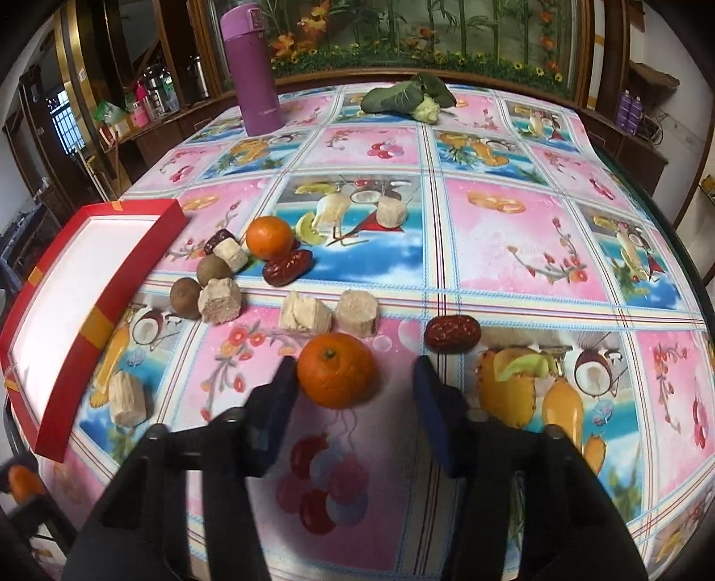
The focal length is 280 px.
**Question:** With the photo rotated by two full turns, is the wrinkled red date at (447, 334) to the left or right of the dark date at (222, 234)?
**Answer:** right

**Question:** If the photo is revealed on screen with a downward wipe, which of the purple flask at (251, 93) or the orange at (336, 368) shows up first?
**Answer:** the purple flask

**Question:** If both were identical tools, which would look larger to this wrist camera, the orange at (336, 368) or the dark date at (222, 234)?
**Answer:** the orange

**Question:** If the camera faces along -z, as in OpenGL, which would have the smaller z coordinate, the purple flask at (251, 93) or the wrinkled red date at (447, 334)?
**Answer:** the purple flask

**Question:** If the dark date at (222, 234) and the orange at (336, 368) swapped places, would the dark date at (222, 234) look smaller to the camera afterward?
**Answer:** no

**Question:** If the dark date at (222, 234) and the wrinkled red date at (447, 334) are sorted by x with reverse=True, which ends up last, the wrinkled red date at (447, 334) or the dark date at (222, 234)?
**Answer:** the dark date

